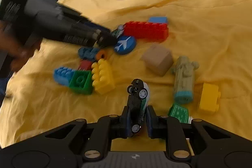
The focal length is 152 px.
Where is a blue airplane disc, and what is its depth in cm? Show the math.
Location: (125, 44)
Opposite edges: (120, 55), (130, 36)
Size in the image = sqrt((130 - 120)**2 + (55 - 36)**2) = 21 px
Actual size ~ 3.7 cm
Distance = focal length * actual size / size in the image = 152 * 3.7 / 21 = 26.8 cm
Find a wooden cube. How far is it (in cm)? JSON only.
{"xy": [157, 59], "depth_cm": 18.6}
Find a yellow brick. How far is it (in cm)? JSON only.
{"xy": [208, 98], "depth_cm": 15.3}
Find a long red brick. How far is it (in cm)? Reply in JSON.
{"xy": [145, 31], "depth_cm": 23.9}
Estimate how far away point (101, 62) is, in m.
0.220
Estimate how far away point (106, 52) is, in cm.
25.4
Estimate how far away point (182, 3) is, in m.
0.276
